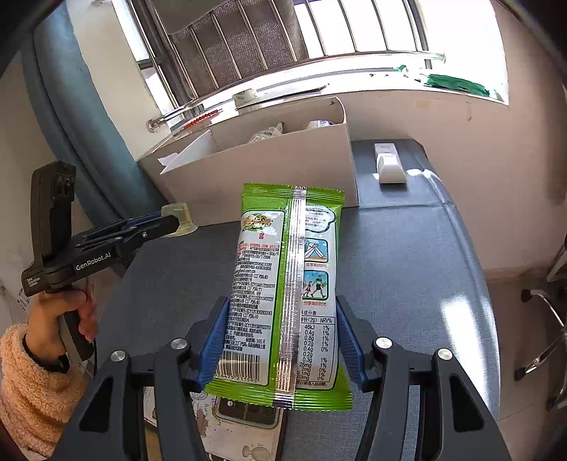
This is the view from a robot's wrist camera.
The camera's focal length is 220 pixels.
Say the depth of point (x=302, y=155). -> 24.1 cm
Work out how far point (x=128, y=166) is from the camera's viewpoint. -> 57.8 cm
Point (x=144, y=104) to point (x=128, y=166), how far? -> 36.5 cm
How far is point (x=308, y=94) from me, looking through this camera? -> 43.3 cm
